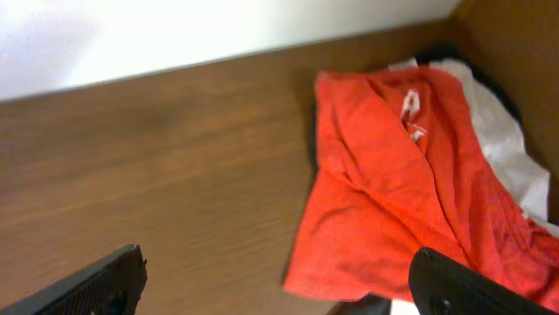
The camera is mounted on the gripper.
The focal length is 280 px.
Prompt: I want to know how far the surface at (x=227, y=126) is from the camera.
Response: The surface at (x=227, y=126) lies at roughly 12.9 inches from the camera.

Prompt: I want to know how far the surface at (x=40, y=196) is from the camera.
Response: The surface at (x=40, y=196) lies at roughly 11.1 inches from the camera.

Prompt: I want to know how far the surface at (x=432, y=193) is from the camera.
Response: The surface at (x=432, y=193) lies at roughly 11.2 inches from the camera.

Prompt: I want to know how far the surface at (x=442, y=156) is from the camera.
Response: The surface at (x=442, y=156) lies at roughly 11.5 inches from the camera.

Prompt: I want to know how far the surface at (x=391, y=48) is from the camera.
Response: The surface at (x=391, y=48) lies at roughly 15.3 inches from the camera.

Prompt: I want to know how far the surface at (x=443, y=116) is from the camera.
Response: The surface at (x=443, y=116) lies at roughly 11.6 inches from the camera.

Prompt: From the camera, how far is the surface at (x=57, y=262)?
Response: The z-distance from the camera to the surface at (x=57, y=262) is 10.5 inches.

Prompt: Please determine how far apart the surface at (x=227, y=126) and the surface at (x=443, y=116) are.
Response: Measured in 3D, the distance from the surface at (x=227, y=126) to the surface at (x=443, y=116) is 9.2 inches.

